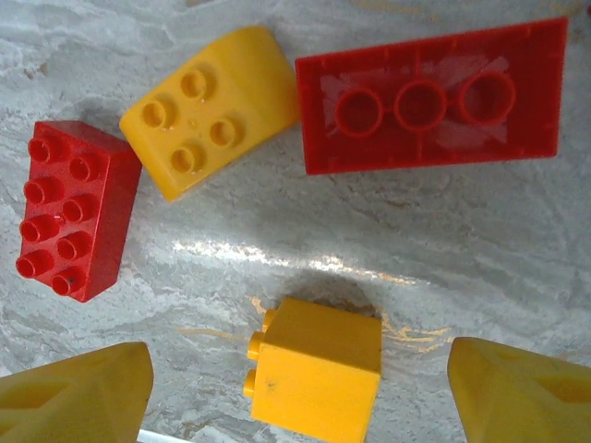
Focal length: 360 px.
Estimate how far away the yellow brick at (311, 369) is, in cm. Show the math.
Actual size ≈ 4.3 cm
Endpoints: (249, 354), (378, 386)
Size in the image = √((378 - 249)² + (386 - 354)²) = 133 px
Distance from the camera = focal length · actual size / size in the image = 360 · 4.3 / 133 = 11.6 cm
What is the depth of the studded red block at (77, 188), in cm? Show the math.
Actual size ≈ 6.5 cm
Endpoints: (55, 291), (92, 126)
Size in the image = √((92 - 55)² + (291 - 126)²) = 169 px
Distance from the camera = focal length · actual size / size in the image = 360 · 6.5 / 169 = 13.8 cm
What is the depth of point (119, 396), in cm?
7.9
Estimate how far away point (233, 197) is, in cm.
13.6
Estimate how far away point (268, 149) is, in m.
0.127
